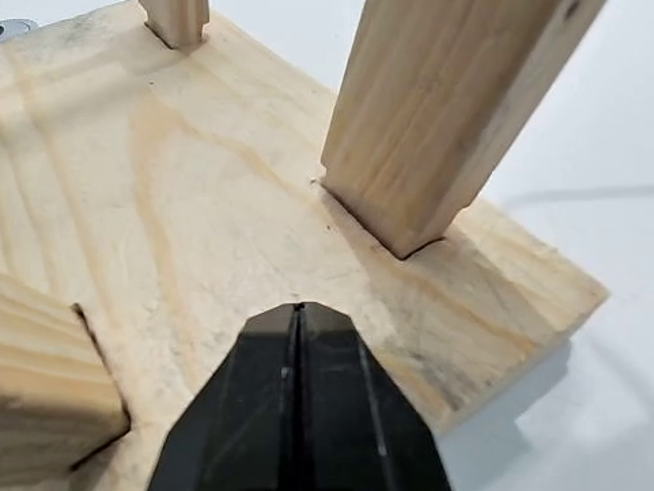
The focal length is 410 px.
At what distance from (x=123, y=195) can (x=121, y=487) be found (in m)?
0.090

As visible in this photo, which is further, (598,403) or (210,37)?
(210,37)

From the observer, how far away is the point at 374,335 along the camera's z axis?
10.0 cm

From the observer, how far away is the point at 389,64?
0.101 metres

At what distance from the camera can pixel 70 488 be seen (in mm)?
78

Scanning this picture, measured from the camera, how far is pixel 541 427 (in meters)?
0.112

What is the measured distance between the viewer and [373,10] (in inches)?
3.97

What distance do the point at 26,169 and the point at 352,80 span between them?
117mm

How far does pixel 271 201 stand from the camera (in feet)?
0.432

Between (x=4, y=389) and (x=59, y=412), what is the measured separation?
1.1cm

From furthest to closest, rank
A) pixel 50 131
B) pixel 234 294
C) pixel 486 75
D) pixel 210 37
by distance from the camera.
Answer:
pixel 210 37, pixel 50 131, pixel 234 294, pixel 486 75

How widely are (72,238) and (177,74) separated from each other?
0.306ft

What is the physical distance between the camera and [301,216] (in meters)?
0.128

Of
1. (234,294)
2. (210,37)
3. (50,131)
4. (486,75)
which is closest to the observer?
(486,75)

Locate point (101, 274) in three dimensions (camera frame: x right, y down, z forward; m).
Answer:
(-0.064, 0.008, 0.112)

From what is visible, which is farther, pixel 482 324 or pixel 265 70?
pixel 265 70

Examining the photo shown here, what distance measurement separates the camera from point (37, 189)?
135 mm

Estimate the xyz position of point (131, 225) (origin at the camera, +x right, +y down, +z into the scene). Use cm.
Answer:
(-6.1, -0.6, 12.5)

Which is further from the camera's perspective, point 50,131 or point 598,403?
point 50,131

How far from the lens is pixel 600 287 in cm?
10.8

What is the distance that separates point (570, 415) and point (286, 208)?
99 millimetres

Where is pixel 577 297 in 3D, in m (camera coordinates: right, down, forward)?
(0.062, 0.013, 0.107)

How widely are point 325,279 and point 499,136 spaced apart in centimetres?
5.3
